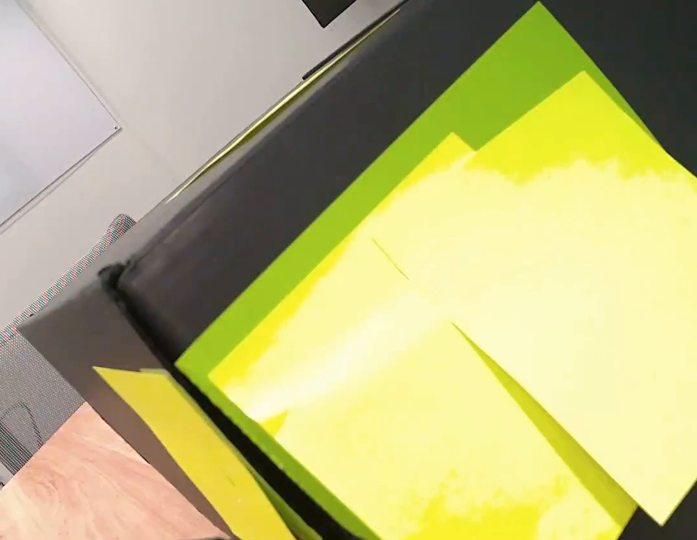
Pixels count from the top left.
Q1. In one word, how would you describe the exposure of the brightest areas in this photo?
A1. Overexposed

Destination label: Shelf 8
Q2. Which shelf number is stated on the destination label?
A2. The destination label states shelf number 8.

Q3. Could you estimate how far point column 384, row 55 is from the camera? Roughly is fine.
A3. As far as I can tell, point column 384, row 55 is 144 millimeters from the camera.

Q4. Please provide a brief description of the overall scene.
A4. A dark, box-like object fills much of the view, with yellow and green pieces of paper on its surfaces. Behind it are a pale wall, part of a mesh-textured item and a wood-grain surface. The view is tilted.

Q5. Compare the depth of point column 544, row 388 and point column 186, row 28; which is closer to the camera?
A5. Of point column 544, row 388 and point column 186, row 28, the camera is closer to point column 544, row 388.

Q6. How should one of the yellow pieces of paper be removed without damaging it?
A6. Peel it slowly from one edge.

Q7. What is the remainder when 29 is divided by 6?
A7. The remainder is five.

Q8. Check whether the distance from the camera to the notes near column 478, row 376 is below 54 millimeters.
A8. no

